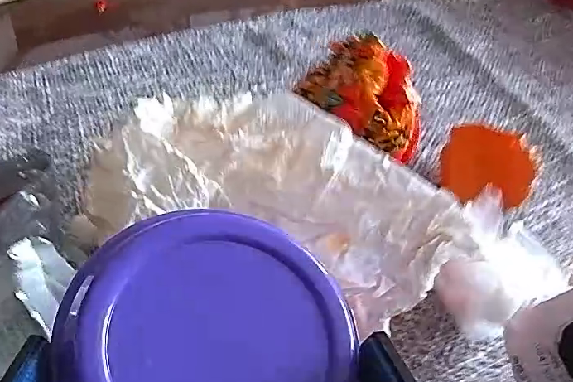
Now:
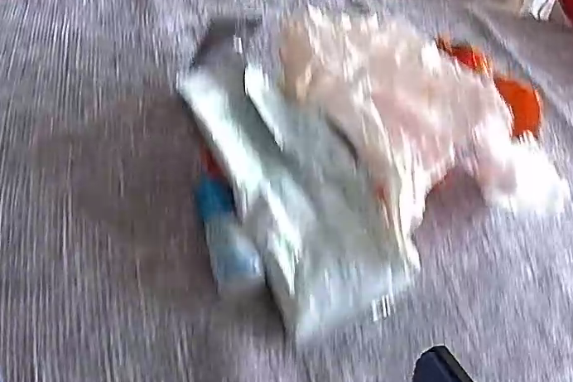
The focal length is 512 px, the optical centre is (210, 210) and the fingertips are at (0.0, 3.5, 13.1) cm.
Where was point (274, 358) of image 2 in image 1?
out of view
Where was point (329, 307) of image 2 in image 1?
out of view
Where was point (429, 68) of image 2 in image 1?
[333, 175]
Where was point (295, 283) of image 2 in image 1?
out of view
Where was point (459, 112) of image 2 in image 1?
[393, 254]
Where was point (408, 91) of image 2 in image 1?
[304, 233]
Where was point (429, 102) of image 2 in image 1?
[340, 251]
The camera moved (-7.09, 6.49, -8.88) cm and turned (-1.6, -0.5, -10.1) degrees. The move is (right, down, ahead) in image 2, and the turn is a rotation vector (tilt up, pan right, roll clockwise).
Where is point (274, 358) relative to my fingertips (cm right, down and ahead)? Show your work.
Same point in image 1: out of view, so can't triangulate
Depth by eye ≈ 19.2 cm
Right of the camera ≈ 2.5 cm
Down from the camera ≈ 5.7 cm
From the fingertips = (right, down, depth) - fingertips = (2.5, 5.7, 19.2) - (0.0, 3.5, 13.1) = (2.5, 2.2, 6.1) cm
Between the fingers? no
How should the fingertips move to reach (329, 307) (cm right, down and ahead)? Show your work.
Same point in image 1: out of view, so can't triangulate
Depth by eye ≈ 20.0 cm
Right of the camera ≈ 4.8 cm
Down from the camera ≈ 3.9 cm
From the fingertips = (right, down, depth) - fingertips = (4.8, 3.9, 20.0) - (0.0, 3.5, 13.1) = (4.8, 0.4, 6.9) cm
Between the fingers? no
